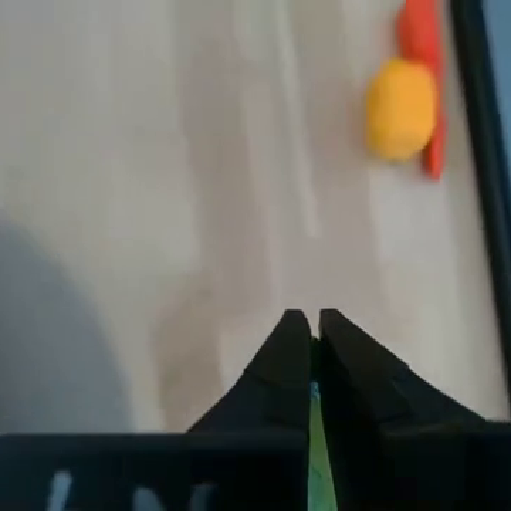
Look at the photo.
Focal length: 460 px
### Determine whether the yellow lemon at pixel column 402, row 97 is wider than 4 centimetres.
yep

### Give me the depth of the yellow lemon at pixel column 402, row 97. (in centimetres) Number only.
34.0

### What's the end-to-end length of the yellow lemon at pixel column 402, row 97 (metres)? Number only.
0.075

